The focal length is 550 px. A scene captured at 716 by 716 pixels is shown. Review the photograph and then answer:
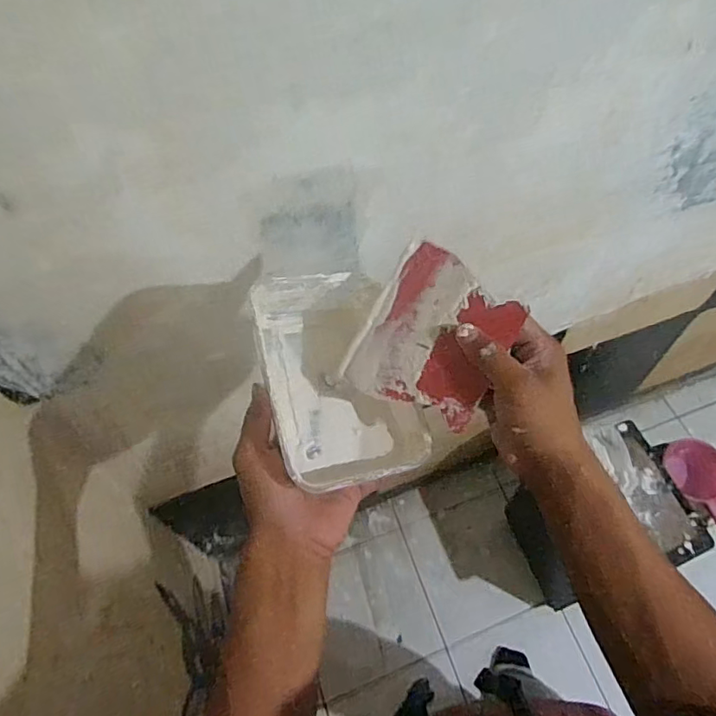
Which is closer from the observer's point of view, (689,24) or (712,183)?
(689,24)

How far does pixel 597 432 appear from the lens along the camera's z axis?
104.3cm

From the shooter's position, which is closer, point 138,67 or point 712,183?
point 138,67

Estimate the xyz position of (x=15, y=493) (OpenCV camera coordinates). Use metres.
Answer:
(-0.324, 0.129, 0.571)

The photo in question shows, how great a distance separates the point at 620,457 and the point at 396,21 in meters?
0.902

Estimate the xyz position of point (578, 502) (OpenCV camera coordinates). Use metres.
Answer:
(0.153, 0.100, 0.368)

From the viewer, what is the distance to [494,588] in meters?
1.302

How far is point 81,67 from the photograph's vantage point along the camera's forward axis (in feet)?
1.231

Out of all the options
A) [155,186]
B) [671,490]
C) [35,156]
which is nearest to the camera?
[35,156]

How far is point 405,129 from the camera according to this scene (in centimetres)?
49.5

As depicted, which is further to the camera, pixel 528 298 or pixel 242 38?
pixel 528 298

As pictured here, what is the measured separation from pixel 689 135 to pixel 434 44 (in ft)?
1.266

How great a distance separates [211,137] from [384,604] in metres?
1.155

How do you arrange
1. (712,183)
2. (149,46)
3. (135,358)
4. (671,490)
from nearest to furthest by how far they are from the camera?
(149,46), (135,358), (712,183), (671,490)

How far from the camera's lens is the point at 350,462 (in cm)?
44.0

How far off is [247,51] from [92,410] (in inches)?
18.56

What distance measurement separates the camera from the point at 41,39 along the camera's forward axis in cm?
35.6

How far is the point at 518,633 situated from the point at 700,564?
567 millimetres

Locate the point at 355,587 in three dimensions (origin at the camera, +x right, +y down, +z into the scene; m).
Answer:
(0.002, 0.536, 1.311)

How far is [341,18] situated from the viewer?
391 millimetres

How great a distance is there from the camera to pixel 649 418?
151.3cm

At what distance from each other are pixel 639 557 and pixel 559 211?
1.506ft

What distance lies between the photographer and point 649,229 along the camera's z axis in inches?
30.27
